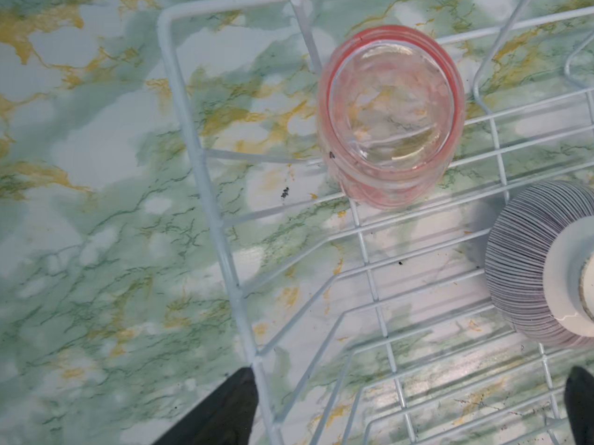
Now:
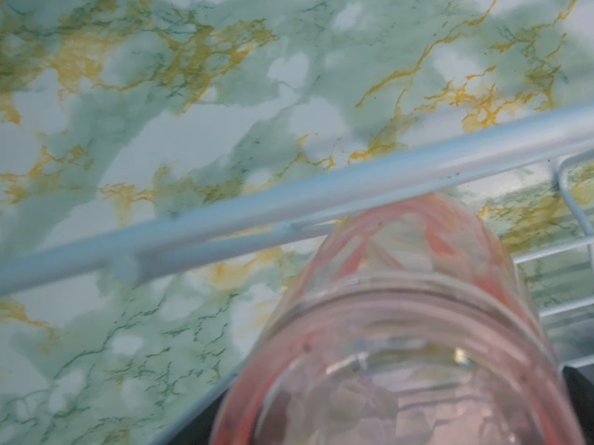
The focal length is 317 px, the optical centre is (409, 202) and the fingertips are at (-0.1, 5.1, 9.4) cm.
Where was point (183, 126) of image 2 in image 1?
[218, 40]
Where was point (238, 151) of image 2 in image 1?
[259, 60]
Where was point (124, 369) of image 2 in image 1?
[153, 226]
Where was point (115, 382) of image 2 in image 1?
[144, 237]
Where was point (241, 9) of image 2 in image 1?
out of view
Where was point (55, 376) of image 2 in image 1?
[89, 233]
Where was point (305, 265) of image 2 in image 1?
[306, 142]
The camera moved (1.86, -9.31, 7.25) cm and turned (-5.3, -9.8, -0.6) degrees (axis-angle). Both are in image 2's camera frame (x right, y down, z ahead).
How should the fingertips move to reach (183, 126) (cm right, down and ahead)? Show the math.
Same point in image 1: (218, 40)
Lens distortion: small, but non-square pixels can throw off triangulation
Estimated depth ≈ 15.8 cm
Right of the camera ≈ -11.4 cm
Down from the camera ≈ -3.6 cm
From the fingertips = (right, down, depth) - fingertips = (-11.4, -3.6, 15.8) - (-0.1, 5.1, 9.4) = (-11.3, -8.7, 6.4) cm
If I closed now, would that point be between the fingertips? no
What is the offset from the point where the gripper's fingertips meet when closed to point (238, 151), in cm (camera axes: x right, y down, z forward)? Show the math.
Same point in image 1: (259, 60)
Lens distortion: small, but non-square pixels can throw off triangulation
Estimated depth ≈ 15.9 cm
Right of the camera = (x - centre x) · depth / focal length = (238 - 409) · 15.9 / 317 = -8.6 cm
Down from the camera = (y - centre y) · depth / focal length = (151 - 202) · 15.9 / 317 = -2.6 cm
From the fingertips = (right, down, depth) - fingertips = (-8.6, -2.6, 15.9) - (-0.1, 5.1, 9.4) = (-8.5, -7.7, 6.5) cm
If I closed now, would that point be between the fingertips? no
